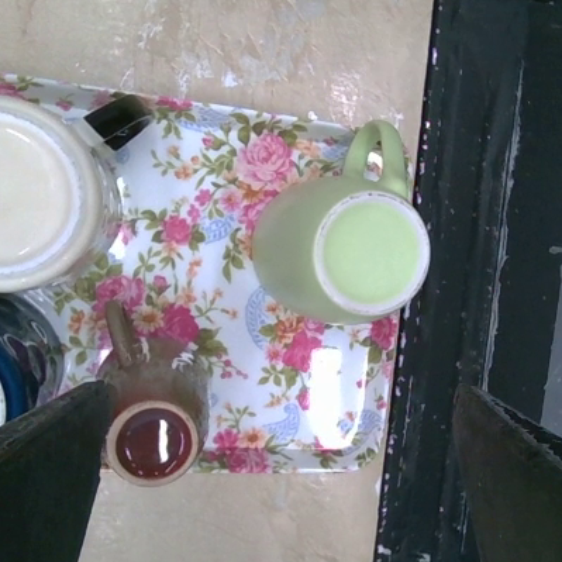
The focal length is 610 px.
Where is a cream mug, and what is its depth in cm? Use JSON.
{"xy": [3, 186], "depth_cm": 25.1}
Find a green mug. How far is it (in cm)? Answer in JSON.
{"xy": [340, 247], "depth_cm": 27.2}
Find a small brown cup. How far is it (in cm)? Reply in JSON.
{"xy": [152, 373], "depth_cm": 29.6}
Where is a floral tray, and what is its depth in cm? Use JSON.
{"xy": [297, 369], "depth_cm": 37.9}
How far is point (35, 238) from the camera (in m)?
0.255
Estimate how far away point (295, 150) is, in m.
0.365
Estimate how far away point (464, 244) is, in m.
0.397
